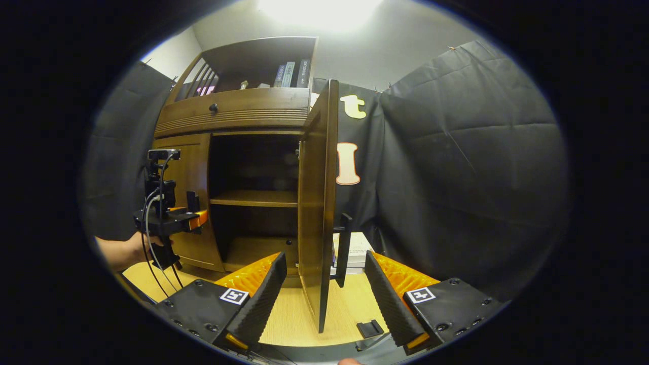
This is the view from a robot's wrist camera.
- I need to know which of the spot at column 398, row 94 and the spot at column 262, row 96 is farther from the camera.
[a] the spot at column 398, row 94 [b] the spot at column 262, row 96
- a
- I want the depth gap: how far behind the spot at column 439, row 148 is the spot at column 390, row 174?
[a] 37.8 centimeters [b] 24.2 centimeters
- a
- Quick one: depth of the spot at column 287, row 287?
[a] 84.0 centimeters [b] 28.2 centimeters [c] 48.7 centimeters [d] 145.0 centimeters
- c
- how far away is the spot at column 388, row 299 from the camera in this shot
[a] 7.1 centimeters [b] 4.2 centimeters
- a
